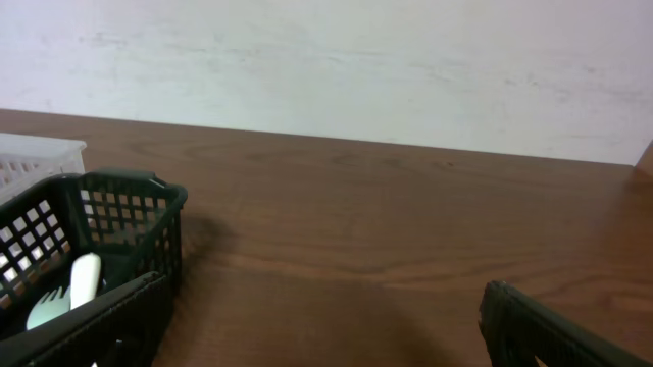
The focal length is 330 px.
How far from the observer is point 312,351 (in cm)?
25.8

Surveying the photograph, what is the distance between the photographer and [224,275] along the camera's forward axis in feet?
1.041

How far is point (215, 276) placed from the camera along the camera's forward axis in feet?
1.034

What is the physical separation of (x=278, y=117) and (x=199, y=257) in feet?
1.035

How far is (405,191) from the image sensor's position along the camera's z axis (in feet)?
1.558

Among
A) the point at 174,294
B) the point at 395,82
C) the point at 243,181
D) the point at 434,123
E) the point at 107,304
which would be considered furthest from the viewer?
the point at 434,123

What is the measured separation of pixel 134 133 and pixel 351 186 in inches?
15.62

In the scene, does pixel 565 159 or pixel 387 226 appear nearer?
pixel 387 226

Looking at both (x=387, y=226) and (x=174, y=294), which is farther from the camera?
(x=387, y=226)

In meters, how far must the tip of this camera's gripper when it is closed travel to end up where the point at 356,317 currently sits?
0.211

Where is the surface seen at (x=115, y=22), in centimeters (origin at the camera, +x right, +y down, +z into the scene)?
(-33.1, -25.4, 52.2)

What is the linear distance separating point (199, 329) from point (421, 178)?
370 millimetres

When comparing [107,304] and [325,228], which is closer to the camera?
[107,304]

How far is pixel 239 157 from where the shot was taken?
1.733ft

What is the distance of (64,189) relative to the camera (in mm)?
287

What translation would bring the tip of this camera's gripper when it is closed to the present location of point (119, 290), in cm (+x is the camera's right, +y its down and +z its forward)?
(-5.1, -0.8, -1.3)

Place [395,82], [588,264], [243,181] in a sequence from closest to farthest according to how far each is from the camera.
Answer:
[588,264] < [243,181] < [395,82]

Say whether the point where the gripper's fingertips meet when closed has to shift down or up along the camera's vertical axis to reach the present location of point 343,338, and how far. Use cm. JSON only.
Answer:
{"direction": "down", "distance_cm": 9.3}

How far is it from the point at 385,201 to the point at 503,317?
0.366 metres

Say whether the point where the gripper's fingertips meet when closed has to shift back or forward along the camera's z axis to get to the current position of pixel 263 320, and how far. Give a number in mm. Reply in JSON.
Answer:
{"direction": "forward", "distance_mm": 183}

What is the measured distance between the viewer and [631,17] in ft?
1.607

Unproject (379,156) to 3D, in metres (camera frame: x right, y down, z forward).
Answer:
(0.095, -0.044, 0.566)

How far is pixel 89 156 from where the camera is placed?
19.59 inches

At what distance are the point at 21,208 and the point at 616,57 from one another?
772 mm

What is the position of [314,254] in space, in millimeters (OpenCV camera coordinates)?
(-9, 77, 352)

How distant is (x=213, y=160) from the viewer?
0.516 meters
